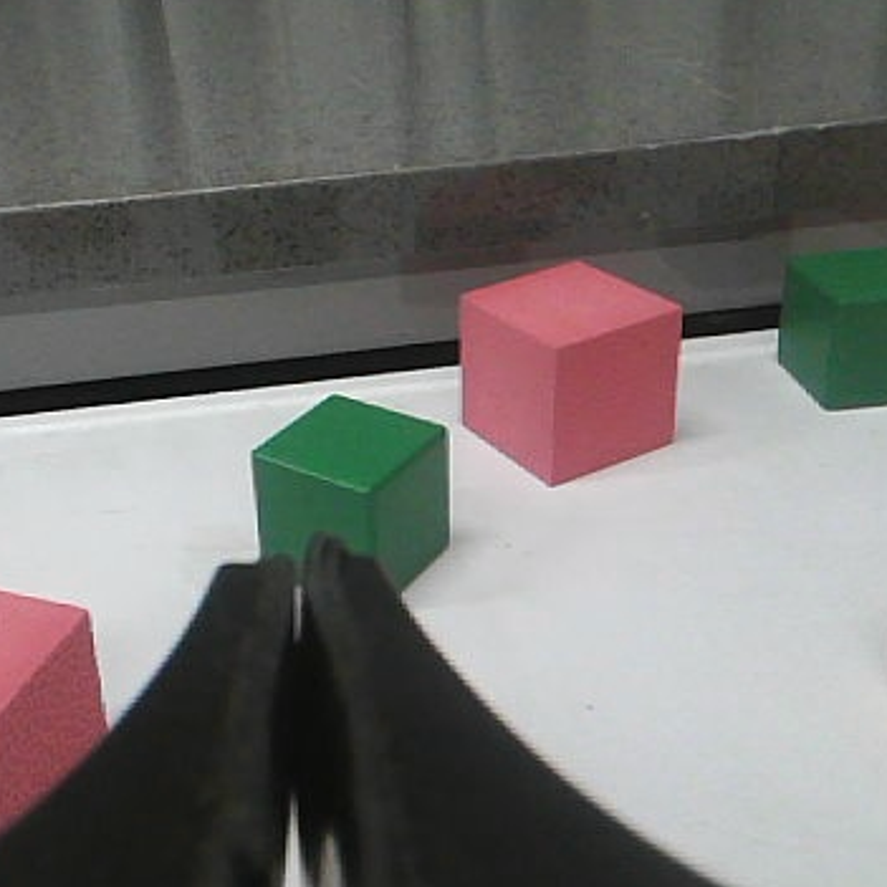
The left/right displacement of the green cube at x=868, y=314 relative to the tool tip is 22.7 cm right.
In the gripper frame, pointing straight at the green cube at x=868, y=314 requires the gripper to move down.
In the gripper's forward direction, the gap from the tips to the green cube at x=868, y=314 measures 36.0 cm.
